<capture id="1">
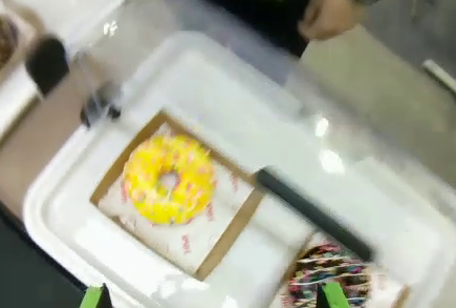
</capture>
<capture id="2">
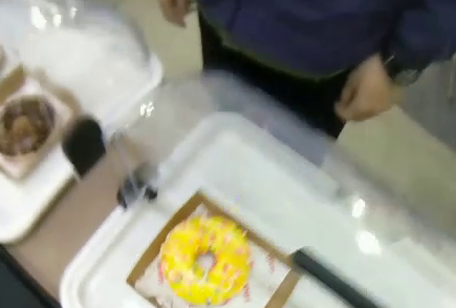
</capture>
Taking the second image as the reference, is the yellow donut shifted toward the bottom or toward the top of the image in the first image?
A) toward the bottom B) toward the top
B)
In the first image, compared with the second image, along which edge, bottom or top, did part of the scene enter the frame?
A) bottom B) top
A)
